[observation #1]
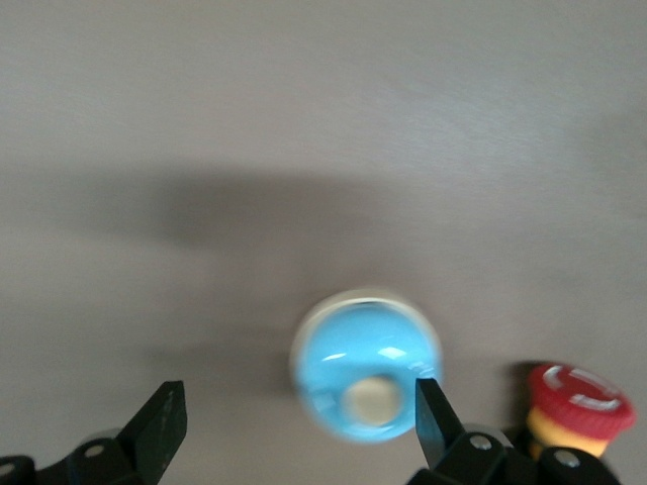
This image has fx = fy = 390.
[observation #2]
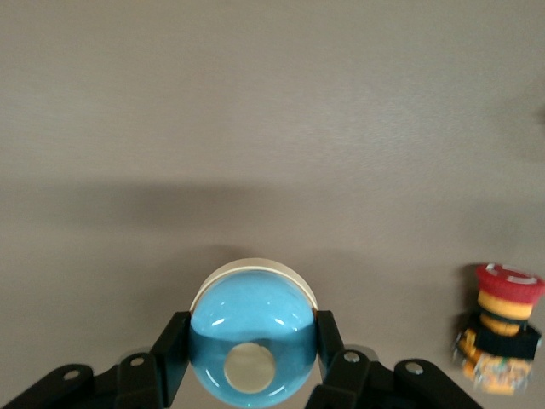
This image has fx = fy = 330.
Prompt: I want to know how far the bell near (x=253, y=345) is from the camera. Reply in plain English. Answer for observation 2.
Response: The depth at the bell near (x=253, y=345) is 12.3 cm.

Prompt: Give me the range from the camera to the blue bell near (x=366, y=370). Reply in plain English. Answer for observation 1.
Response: The blue bell near (x=366, y=370) lies at roughly 14.5 cm from the camera.

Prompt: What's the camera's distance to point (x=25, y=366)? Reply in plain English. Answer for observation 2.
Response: Point (x=25, y=366) sits 23.3 cm from the camera.

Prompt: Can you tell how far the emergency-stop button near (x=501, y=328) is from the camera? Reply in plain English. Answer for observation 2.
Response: The distance between the lens and the emergency-stop button near (x=501, y=328) is 20.5 cm.

